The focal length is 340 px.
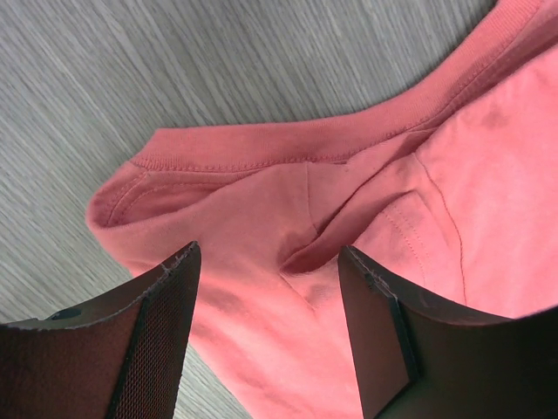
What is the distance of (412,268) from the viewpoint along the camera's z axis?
18.6 cm

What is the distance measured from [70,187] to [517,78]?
0.697 feet

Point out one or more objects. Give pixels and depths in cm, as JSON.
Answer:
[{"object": "shirt", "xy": [262, 201], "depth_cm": 16.3}]

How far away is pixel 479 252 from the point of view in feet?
0.657

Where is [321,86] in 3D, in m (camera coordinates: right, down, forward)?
(0.019, -0.057, 0.157)

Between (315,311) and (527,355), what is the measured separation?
0.455ft

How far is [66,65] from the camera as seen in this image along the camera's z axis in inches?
5.34

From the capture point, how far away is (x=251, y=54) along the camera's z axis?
0.483 ft

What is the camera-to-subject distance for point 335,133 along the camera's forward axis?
0.534ft

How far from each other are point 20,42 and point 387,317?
0.163 m

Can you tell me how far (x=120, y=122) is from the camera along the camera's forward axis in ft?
0.480

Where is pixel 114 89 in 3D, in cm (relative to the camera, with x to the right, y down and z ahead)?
(-6.9, -5.1, 14.2)

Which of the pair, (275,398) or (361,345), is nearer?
(361,345)

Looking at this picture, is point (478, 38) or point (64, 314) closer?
point (64, 314)

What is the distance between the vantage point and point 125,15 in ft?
0.439

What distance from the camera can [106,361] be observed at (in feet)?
0.211

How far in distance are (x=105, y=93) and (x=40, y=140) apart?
3.4 centimetres

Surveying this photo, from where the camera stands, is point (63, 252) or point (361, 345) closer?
point (361, 345)
